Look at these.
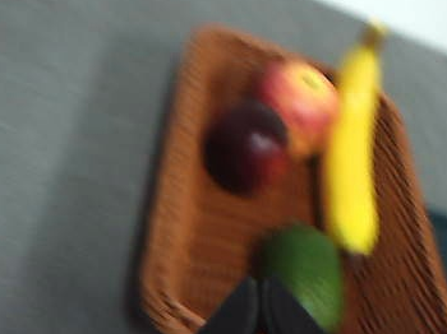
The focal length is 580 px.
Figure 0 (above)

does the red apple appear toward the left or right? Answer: right
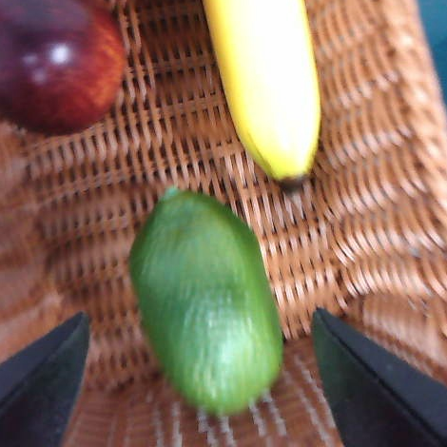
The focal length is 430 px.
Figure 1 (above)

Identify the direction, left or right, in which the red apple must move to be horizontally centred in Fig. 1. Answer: right
